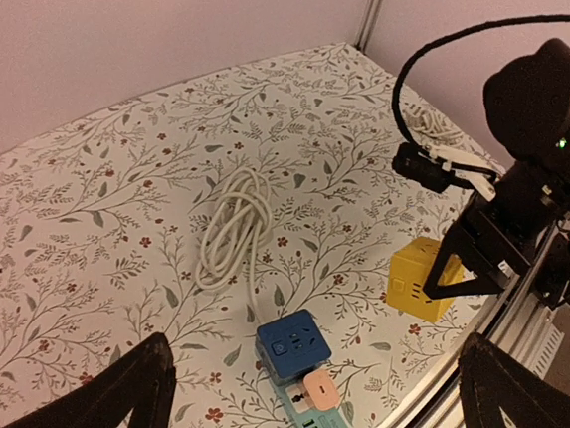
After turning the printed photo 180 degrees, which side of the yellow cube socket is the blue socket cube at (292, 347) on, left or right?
Right
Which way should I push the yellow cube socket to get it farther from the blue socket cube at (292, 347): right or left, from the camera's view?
Right
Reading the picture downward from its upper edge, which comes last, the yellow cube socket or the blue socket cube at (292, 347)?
The blue socket cube
